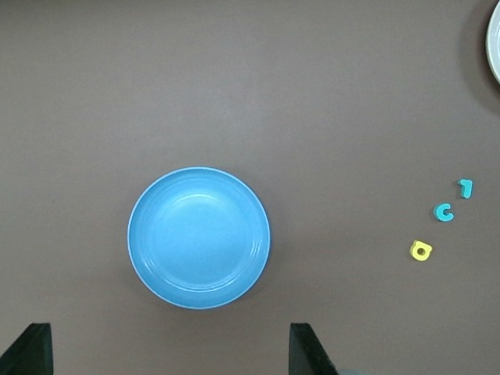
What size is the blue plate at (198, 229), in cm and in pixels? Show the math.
Actual size ≈ 19.6 cm
Edges: (128, 237), (269, 237)
Size in the image = 269 − 128 = 141 px
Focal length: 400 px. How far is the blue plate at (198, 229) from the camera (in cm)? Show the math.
Distance = focal length × actual size / size in the image = 400 × 19.6 / 141 = 55.6 cm
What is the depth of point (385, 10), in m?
0.560
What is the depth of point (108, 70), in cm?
58.0
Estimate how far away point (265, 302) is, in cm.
57.6
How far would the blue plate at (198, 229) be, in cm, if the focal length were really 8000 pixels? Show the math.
Distance = focal length × actual size / size in the image = 8000 × 19.6 / 141 = 1112.1 cm
